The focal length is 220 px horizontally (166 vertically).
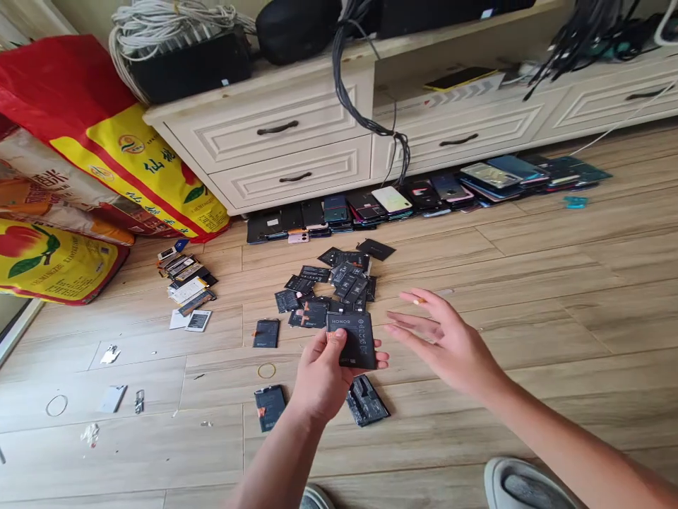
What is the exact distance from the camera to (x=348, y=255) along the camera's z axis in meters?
0.650

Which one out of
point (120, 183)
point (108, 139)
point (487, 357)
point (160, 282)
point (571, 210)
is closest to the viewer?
point (487, 357)

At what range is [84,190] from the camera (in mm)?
553

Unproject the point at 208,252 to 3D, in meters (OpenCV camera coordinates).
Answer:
(-0.494, -0.011, 0.766)

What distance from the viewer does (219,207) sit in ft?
2.425

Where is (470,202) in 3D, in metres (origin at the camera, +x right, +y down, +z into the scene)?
(0.405, -0.219, 0.784)

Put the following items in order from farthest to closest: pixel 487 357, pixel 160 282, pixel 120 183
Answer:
pixel 160 282 → pixel 120 183 → pixel 487 357

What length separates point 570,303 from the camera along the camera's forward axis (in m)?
0.612

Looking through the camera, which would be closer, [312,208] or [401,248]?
[401,248]

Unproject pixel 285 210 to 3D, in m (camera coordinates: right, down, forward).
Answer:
(-0.203, -0.218, 0.805)

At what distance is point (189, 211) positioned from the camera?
2.213ft

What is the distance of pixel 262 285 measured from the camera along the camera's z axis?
0.646 m

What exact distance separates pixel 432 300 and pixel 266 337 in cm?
44.7

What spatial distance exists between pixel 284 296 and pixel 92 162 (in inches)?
25.95

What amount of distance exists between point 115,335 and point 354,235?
2.928 feet

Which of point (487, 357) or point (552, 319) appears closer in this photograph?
point (487, 357)

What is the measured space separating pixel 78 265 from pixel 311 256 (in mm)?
800

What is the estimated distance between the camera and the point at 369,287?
24.32 inches

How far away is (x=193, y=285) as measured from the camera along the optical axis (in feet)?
2.145

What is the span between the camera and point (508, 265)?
2.198 feet

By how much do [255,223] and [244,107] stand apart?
43.3 centimetres

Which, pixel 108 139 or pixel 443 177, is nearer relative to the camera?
pixel 108 139

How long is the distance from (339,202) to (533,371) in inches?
28.60
